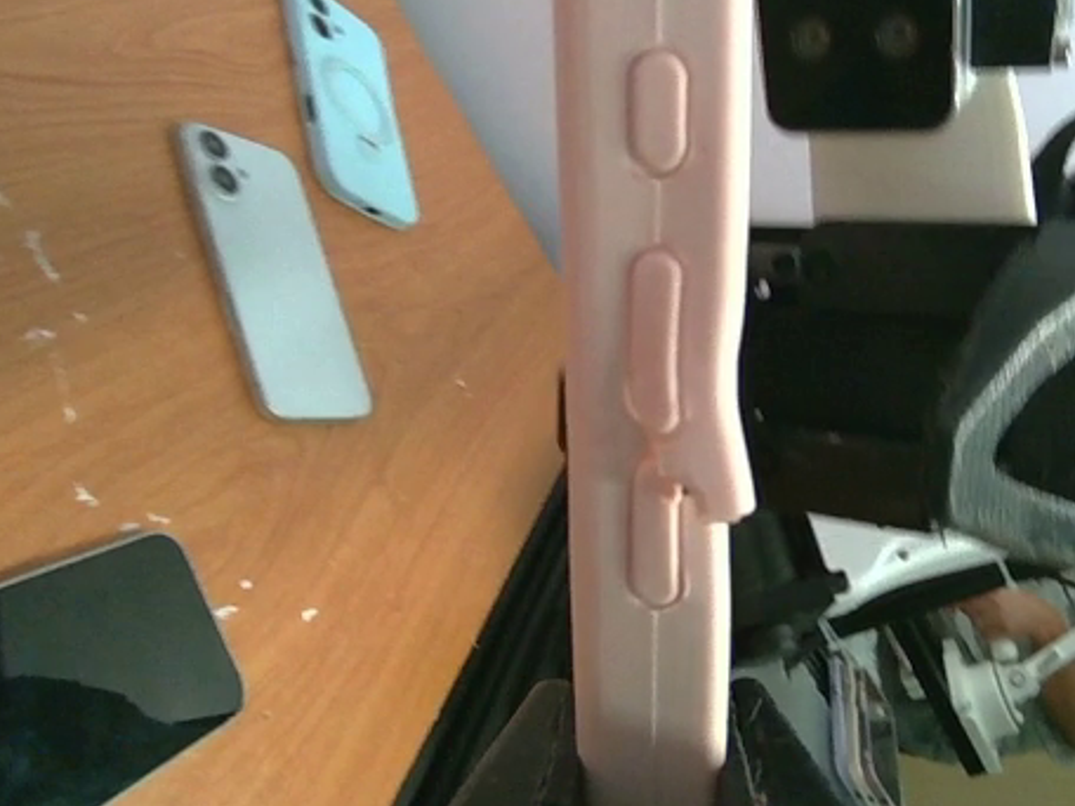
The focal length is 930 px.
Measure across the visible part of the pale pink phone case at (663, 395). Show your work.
Actual span ≈ 1.2 cm
Endpoints: (566, 395), (736, 395)
Span in the image = 736 - 566 = 170 px
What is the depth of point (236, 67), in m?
0.475
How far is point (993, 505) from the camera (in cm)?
13.7
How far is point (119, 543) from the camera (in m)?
0.308
